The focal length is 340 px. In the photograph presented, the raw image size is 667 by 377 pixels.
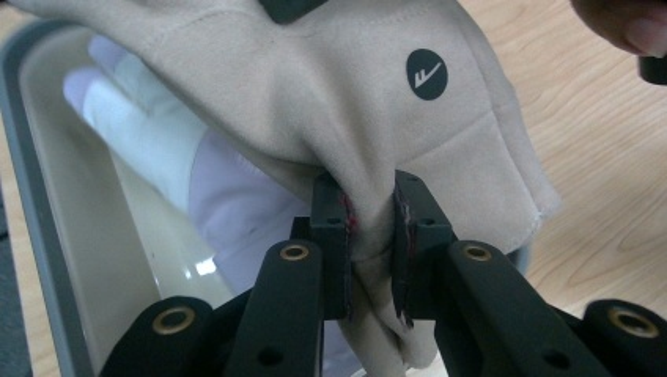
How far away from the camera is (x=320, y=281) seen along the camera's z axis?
0.209 ft

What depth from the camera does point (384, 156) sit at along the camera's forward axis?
10.7 centimetres

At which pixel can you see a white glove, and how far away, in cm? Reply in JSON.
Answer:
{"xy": [148, 134], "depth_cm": 20.2}

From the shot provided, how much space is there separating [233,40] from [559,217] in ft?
0.822

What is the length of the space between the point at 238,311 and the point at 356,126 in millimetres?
65

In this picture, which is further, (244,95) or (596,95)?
(596,95)

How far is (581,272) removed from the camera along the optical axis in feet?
0.757

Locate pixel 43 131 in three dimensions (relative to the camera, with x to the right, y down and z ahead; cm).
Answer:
(-16.6, -3.3, 19.4)

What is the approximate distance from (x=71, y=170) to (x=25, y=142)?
1.08 inches

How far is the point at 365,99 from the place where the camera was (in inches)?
4.37

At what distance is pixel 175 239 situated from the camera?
238 mm

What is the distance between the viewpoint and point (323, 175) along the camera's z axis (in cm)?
11.2

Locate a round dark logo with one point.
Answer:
(427, 74)

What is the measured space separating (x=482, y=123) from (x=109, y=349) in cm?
18.5

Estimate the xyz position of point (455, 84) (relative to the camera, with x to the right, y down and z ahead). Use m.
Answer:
(0.048, -0.042, 0.135)

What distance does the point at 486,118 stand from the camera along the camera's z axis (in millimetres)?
134

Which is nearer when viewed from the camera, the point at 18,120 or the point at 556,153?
the point at 18,120

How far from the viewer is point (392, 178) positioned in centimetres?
10.5

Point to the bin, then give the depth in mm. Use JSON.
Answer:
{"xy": [30, 181], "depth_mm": 165}

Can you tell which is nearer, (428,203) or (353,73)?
(428,203)
